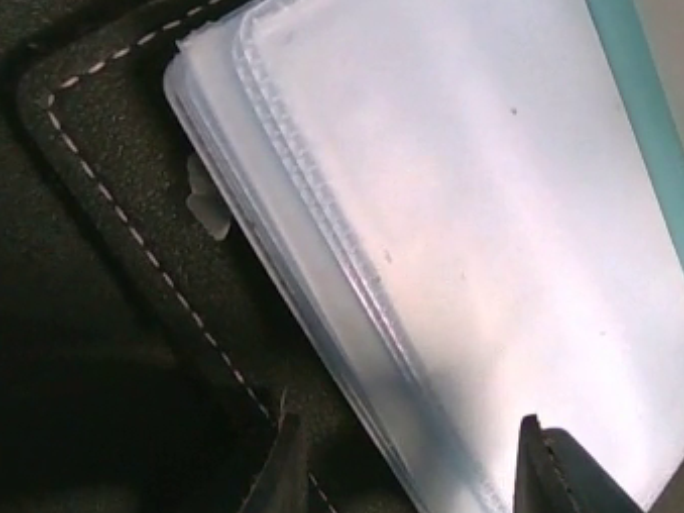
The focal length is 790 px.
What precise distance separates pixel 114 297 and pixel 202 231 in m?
0.012

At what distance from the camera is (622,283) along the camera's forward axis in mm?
118

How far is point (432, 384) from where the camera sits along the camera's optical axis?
0.326ft

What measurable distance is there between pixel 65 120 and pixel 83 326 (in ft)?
0.072

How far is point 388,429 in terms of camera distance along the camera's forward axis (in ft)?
0.319

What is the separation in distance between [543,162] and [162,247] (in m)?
0.051

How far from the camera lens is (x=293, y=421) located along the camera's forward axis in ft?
0.309

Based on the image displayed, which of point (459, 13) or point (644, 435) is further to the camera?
point (644, 435)

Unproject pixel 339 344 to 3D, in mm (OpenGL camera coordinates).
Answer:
(0, -10, -92)

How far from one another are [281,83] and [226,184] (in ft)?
0.040

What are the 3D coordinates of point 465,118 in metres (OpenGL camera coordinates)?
(0.015, 0.017, -0.096)

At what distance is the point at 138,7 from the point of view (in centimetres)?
8.5

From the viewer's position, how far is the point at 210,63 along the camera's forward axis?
0.080 m

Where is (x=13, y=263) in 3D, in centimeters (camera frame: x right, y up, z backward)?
(-3.3, -0.1, -8.3)

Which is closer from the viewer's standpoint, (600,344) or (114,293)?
(114,293)

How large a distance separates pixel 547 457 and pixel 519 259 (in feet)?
0.101

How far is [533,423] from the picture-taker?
0.298 feet

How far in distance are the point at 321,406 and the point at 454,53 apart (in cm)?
4.7

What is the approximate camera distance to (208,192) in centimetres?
8.9

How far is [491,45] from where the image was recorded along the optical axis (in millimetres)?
97

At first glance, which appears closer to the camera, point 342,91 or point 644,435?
point 342,91
